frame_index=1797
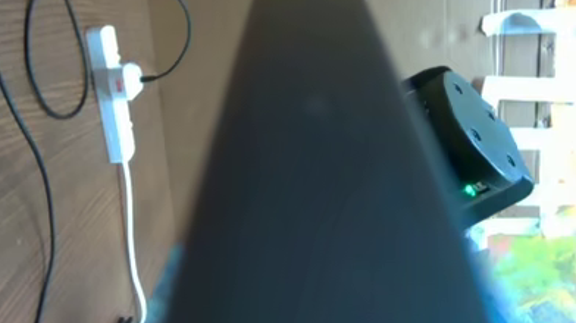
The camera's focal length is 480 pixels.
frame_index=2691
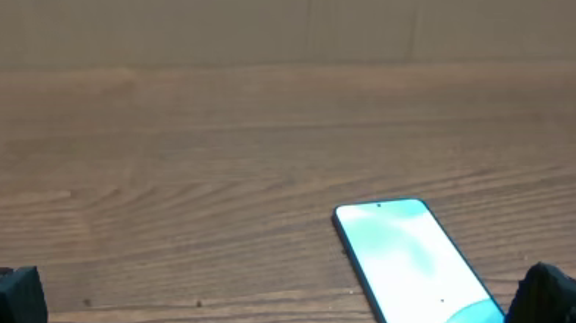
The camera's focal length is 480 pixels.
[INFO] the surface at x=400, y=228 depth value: 0.356 metres
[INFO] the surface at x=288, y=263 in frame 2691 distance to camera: 0.332 metres
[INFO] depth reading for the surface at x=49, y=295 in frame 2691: 0.293 metres
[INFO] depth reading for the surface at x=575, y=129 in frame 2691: 0.517 metres
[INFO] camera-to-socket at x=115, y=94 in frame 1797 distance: 0.659 metres
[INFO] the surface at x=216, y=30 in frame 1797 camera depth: 1.002 metres
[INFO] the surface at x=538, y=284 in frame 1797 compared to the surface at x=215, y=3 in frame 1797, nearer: the surface at x=215, y=3 in frame 1797
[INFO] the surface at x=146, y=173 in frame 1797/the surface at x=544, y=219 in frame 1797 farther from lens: the surface at x=544, y=219 in frame 1797
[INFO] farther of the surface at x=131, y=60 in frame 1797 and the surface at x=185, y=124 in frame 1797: the surface at x=185, y=124 in frame 1797
